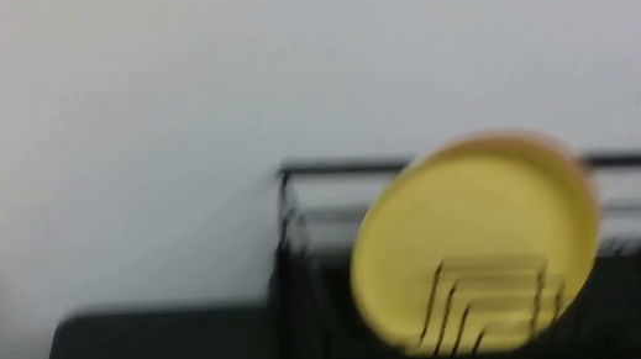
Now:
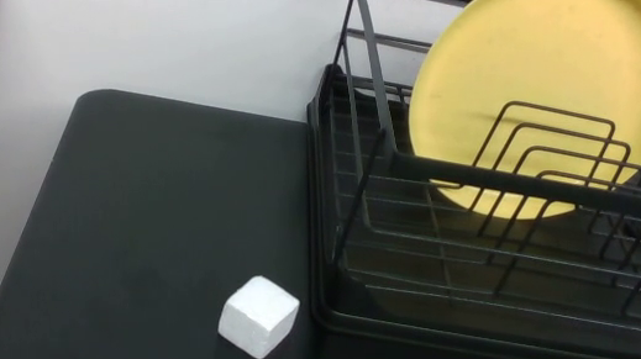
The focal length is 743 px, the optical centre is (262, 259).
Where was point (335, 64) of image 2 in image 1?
[282, 248]
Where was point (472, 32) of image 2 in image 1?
[390, 214]
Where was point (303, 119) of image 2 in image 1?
[264, 300]
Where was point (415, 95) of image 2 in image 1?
[354, 276]
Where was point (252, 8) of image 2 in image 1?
[195, 218]
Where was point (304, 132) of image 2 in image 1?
[267, 313]
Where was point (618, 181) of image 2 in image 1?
[560, 311]
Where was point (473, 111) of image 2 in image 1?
[410, 278]
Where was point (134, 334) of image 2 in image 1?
out of view
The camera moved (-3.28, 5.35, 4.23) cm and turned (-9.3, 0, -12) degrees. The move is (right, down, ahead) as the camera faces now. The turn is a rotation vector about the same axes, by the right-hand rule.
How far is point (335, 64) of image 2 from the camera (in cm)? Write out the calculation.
Same point in image 1: (282, 248)
Lens distortion: small
Without the rotation = (282, 248) rotated by (9.3, 0, 12) degrees = (297, 131)
Disparity in y = 131 - 64 = 67 px
Pixels from centre = 131 - 259 = -128 px
Depth = (focal length * move down - pixels from centre * move ahead) / disparity = (743 * 5.35 - (-128) * 4.23) / 67 = (3975.05 - (-541.44)) / 67 = 4516.49 / 67 = 67.4 cm
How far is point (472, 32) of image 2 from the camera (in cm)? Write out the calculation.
Same point in image 1: (390, 214)
Lens distortion: small
Without the rotation = (390, 214) rotated by (9.3, 0, 12) degrees = (412, 120)
Disparity in y = 120 - 32 = 88 px
Pixels from centre = 120 - 259 = -139 px
Depth = (focal length * move down - pixels from centre * move ahead) / disparity = (743 * 5.35 - (-139) * 4.23) / 88 = (3975.05 - (-587.97)) / 88 = 4563.02 / 88 = 51.9 cm
